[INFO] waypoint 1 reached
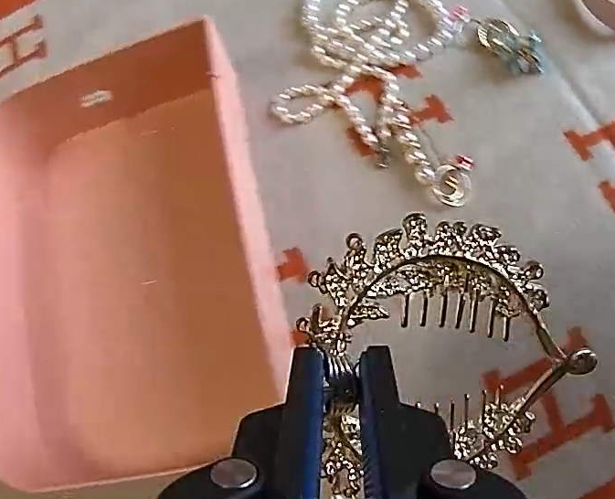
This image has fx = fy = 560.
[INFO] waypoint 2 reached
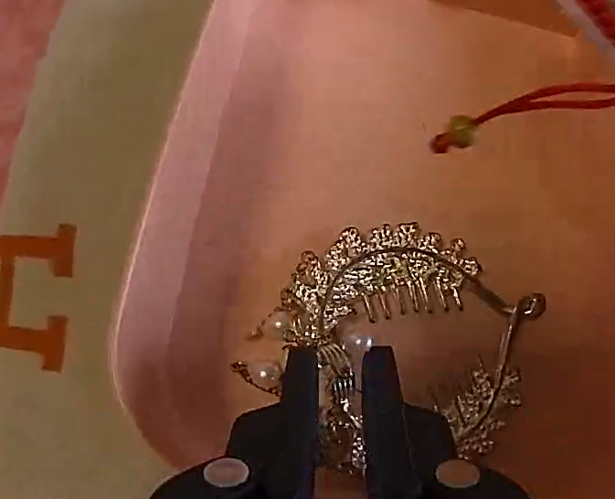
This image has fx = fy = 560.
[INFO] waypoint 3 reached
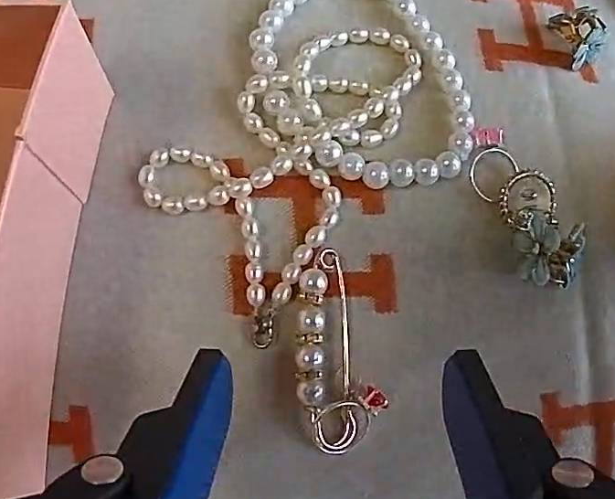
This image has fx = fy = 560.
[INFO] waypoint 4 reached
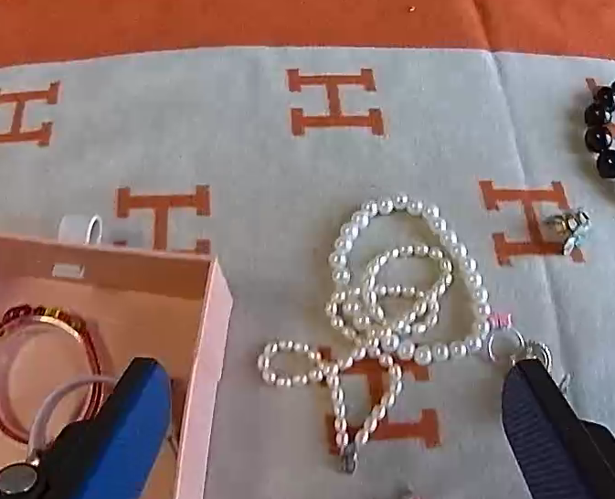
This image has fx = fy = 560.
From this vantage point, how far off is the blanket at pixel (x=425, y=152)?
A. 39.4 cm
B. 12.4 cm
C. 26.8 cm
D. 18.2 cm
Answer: C
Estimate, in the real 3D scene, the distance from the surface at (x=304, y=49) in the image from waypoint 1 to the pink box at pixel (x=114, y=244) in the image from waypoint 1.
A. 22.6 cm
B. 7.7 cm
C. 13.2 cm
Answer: C
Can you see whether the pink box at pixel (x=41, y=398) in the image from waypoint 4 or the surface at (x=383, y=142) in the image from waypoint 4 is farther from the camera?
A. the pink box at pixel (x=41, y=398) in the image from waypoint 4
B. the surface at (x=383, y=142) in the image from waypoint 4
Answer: B
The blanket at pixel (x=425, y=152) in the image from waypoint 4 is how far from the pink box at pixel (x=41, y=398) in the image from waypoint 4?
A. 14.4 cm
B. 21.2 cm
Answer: B
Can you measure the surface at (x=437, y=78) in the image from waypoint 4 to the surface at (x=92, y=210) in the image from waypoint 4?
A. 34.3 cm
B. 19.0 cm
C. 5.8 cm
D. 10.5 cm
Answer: B
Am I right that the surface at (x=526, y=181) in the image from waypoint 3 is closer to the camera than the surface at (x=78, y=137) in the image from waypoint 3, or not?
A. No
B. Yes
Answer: A
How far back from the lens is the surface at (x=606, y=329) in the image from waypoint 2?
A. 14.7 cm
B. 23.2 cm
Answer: A
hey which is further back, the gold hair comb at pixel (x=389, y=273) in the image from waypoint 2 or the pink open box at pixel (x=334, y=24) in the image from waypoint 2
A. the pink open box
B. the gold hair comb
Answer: A
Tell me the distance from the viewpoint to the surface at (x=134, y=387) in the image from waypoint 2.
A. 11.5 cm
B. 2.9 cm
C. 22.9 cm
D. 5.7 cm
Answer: A
